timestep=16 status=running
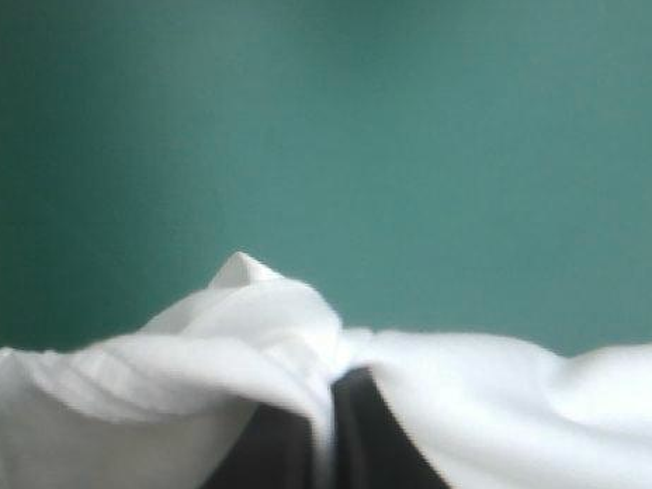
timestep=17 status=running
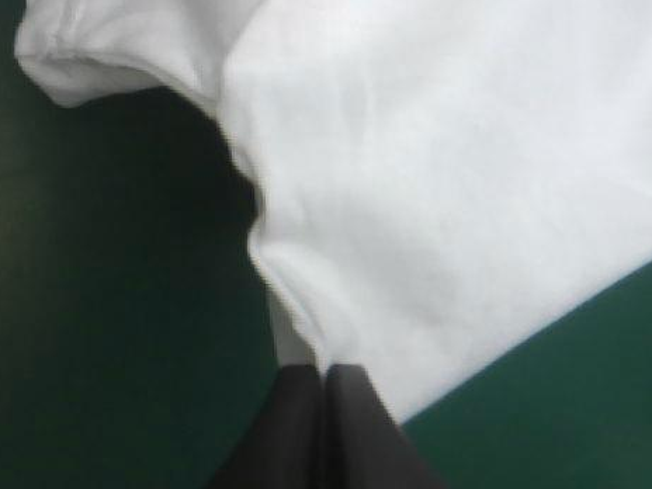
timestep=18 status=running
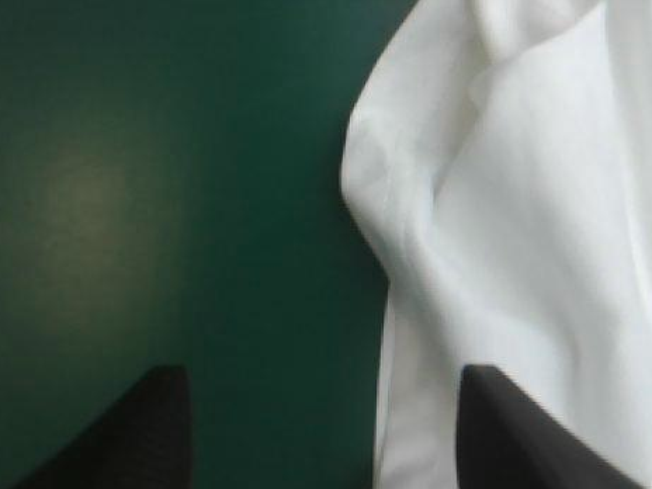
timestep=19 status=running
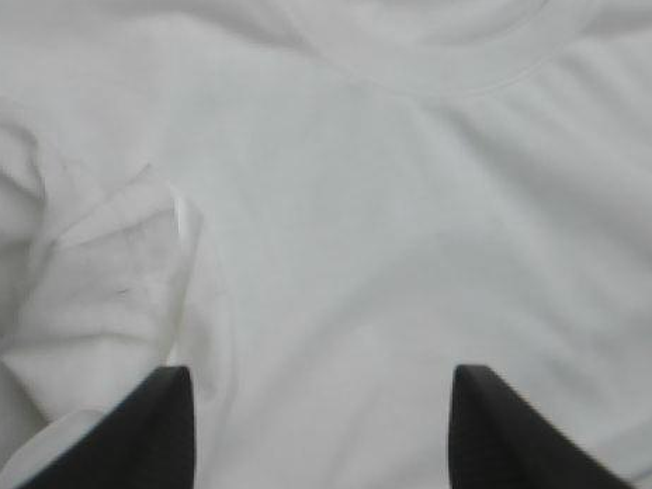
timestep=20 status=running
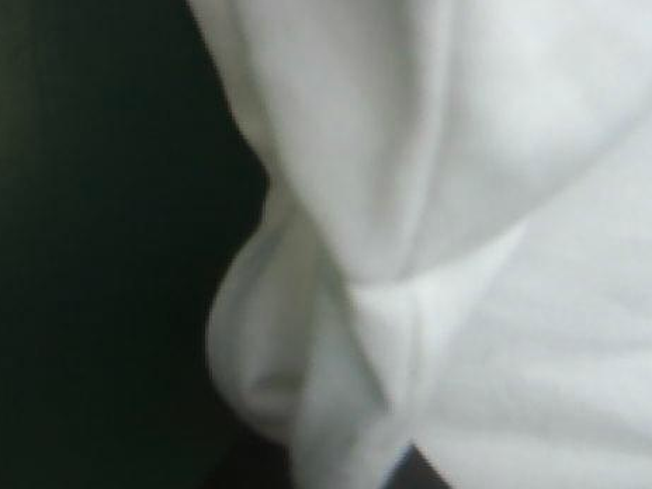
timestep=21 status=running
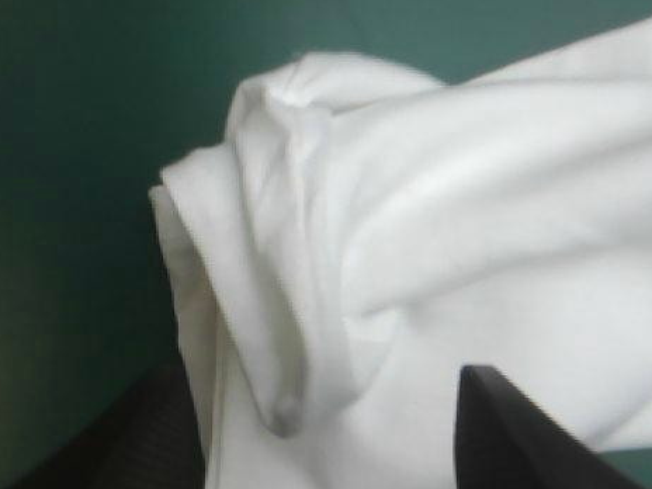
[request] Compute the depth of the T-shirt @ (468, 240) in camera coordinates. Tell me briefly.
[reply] Looks like 20.4 cm.
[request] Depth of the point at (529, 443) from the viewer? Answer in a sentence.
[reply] Its depth is about 9.0 cm.
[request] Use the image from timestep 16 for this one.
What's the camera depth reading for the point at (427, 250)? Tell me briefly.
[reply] Looks like 37.3 cm.
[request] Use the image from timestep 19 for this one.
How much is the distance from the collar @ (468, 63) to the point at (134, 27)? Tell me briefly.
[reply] Straight line: 14.5 cm.
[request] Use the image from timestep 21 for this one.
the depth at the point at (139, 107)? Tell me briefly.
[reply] Looks like 20.9 cm.
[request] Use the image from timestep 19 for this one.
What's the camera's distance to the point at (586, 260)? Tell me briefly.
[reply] 33.0 cm or so.
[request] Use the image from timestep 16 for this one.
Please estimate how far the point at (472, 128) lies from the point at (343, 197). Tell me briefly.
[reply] Somewhere around 9.1 cm.
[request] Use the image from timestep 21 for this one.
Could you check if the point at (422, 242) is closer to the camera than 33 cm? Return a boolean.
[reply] True
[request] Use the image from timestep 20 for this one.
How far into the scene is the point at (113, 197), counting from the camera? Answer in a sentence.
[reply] Its depth is about 9.8 cm.
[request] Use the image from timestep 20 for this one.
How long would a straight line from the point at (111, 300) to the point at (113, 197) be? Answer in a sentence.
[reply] It's about 1.7 cm.
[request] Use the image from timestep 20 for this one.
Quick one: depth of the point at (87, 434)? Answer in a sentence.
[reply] I'd say 11.5 cm.
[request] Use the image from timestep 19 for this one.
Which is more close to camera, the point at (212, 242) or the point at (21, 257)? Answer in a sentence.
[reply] Pretty sure it's the point at (21, 257).
